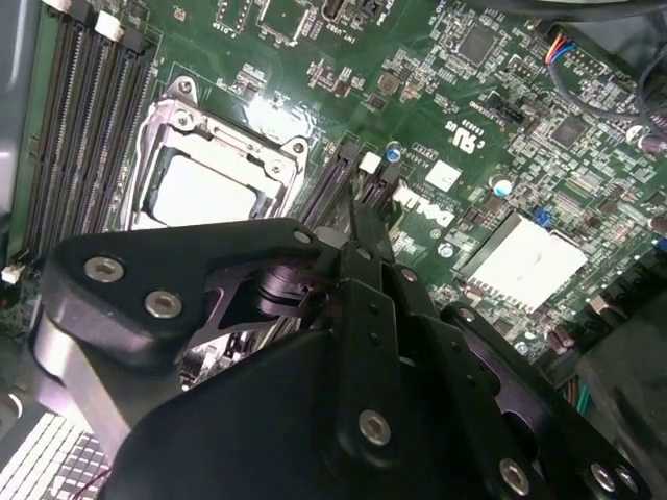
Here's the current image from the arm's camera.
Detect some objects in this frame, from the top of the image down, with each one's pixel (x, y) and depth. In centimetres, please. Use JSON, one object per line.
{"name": "multicolored wire", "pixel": [561, 45], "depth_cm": 15.1}
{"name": "black memory slot", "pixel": [63, 54], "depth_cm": 17.3}
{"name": "black cable", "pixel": [556, 76], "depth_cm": 16.0}
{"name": "black memory slot", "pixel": [137, 88], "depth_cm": 17.9}
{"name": "black memory slot", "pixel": [79, 93], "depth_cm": 18.1}
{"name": "black cable", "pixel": [646, 119], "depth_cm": 17.7}
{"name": "green motherboard", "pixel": [486, 143], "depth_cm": 18.9}
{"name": "black plastic part", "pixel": [623, 374], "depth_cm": 19.6}

